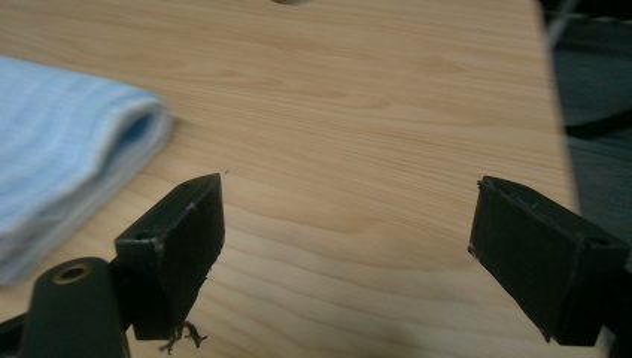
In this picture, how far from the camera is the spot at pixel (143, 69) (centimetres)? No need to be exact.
26
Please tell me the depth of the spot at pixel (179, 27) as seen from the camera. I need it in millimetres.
309
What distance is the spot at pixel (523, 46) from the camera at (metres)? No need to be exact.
0.28
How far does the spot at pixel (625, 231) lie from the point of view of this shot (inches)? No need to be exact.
35
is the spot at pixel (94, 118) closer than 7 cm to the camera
No.
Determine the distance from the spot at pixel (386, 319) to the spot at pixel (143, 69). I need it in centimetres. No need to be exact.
26
